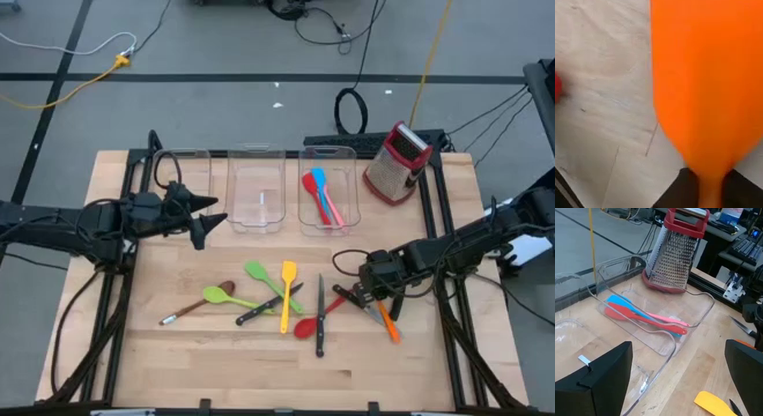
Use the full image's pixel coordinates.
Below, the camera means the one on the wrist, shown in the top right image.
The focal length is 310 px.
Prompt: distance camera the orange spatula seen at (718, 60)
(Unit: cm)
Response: about 8.0 cm

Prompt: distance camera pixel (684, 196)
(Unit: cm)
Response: about 7.8 cm

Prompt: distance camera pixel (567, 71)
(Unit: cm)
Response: about 9.1 cm

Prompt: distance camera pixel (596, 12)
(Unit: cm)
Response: about 8.5 cm

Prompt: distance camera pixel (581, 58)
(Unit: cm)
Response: about 8.9 cm

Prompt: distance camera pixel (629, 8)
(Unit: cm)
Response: about 8.3 cm

